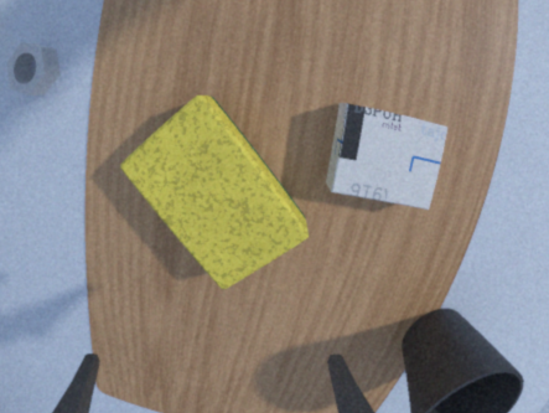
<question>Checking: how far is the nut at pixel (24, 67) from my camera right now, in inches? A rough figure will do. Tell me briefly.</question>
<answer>Close to 7 inches.</answer>
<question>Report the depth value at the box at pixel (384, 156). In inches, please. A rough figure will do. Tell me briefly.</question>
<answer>Roughly 8 inches.</answer>
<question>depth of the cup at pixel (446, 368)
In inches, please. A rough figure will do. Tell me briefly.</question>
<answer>Roughly 7 inches from the viewpoint.</answer>
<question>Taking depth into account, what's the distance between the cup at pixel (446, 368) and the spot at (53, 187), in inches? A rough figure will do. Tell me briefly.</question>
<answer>Just about 13 inches.</answer>
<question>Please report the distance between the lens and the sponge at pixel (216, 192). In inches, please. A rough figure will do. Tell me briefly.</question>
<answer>Looks like 8 inches.</answer>
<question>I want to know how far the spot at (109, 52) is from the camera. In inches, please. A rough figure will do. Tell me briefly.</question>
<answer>Depth: 8 inches.</answer>
